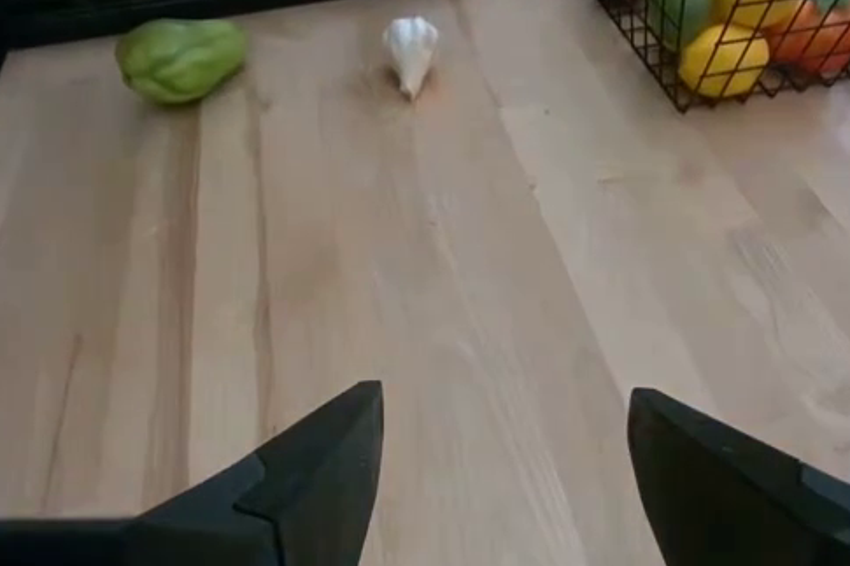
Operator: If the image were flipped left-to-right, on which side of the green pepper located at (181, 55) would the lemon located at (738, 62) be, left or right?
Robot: Left
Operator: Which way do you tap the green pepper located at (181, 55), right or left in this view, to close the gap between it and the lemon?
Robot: Right
